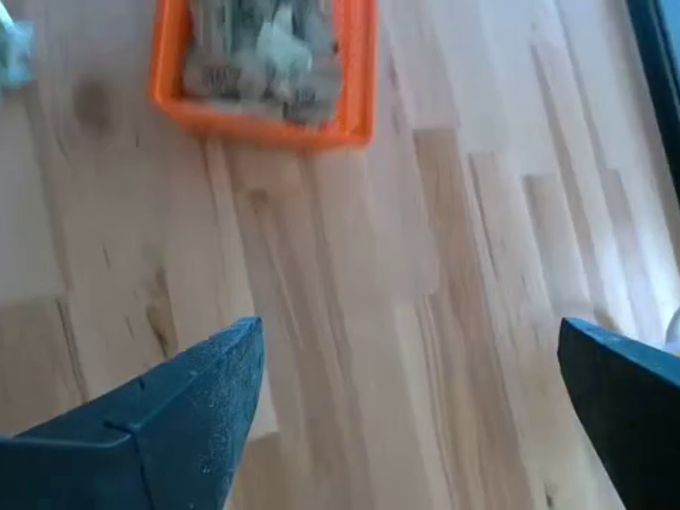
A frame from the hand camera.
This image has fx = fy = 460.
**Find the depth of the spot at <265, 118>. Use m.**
0.280 metres

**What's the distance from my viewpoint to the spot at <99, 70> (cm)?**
26.7 centimetres

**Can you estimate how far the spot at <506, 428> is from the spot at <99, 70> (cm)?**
34.6 centimetres

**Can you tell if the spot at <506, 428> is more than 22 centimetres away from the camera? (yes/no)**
Yes

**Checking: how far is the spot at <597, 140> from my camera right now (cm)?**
39.0 centimetres

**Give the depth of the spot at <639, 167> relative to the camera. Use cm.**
40.4 centimetres

